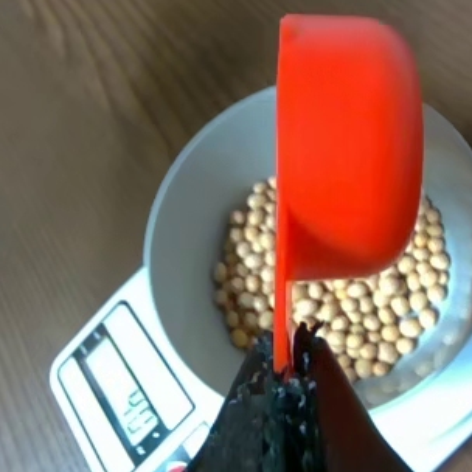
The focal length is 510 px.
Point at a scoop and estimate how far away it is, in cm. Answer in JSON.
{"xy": [350, 128], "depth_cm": 9.3}
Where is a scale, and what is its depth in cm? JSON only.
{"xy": [140, 407], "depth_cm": 23.4}
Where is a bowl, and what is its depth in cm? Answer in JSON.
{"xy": [225, 160], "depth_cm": 20.7}
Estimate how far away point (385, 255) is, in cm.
10.0
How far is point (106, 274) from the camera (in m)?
0.291
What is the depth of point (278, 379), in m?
0.083
